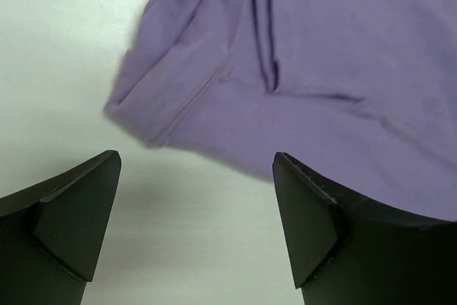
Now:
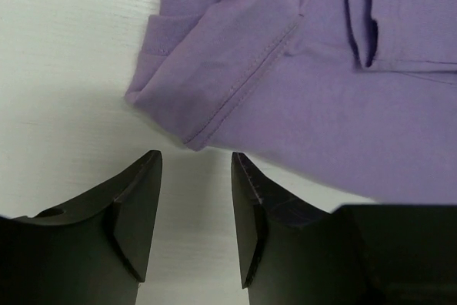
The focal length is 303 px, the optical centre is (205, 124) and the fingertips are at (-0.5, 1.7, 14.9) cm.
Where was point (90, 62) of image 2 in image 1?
[79, 81]
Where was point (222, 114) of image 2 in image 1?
[179, 119]
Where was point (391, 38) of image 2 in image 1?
[287, 73]
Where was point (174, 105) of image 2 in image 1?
[145, 113]
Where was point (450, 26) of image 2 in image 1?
[323, 67]
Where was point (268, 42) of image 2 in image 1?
[209, 71]
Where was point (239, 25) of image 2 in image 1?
[191, 58]
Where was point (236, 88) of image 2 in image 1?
[188, 101]
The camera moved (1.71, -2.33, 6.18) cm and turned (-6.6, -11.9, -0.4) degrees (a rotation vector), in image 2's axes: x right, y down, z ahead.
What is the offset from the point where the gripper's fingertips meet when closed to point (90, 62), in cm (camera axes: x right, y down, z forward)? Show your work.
Match in image 1: (79, 81)
Lens distortion: small
Without the rotation = (79, 81) rotated by (6.6, 11.9, 0.4) degrees = (146, 48)
Shift in x = 146 − 90 = 56 px
Pixels from centre = 146 − 205 = -59 px
Depth = (focal length × move right − pixels from centre × move ahead) ÷ shift = (303 × 1.71 − (-59) × 6.18) ÷ 56 = (518.13 − (-364.62)) ÷ 56 = 882.75 ÷ 56 = 15.8 cm
Right of the camera = (x − centre x) × depth ÷ focal length = (90 − 205) × 15.8 ÷ 303 = -6.0 cm
Down from the camera = (y − centre y) × depth ÷ focal length = (62 − 124) × 15.8 ÷ 303 = -3.2 cm
Offset = (right, down, depth) − fingertips = (-6.0, -3.2, 15.8) − (-0.5, 1.7, 14.9) = (-5.5, -4.9, 0.9) cm
Would closing now pinch that exact spot? no
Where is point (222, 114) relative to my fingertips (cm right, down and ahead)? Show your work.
Match in image 1: (179, 119)
Lens distortion: small
Without the rotation = (179, 119) rotated by (6.6, 11.9, 0.4) degrees = (242, 84)
Shift in y = 84 − 114 = -30 px
Pixels from centre = 84 − 124 = -40 px
Depth = (focal length × move down − pixels from centre × move ahead) ÷ shift = (303 × (-2.33) − (-40) × 6.18) ÷ (-30) = (-705.99 − (-247.2)) ÷ (-30) = -458.79 ÷ (-30) = 15.3 cm
Right of the camera = (x − centre x) × depth ÷ focal length = (222 − 205) × 15.3 ÷ 303 = 0.9 cm
Down from the camera = (y − centre y) × depth ÷ focal length = (114 − 124) × 15.3 ÷ 303 = -0.5 cm
Offset = (right, down, depth) − fingertips = (0.9, -0.5, 15.3) − (-0.5, 1.7, 14.9) = (1.4, -2.2, 0.4) cm
Would closing now pinch that exact spot? no
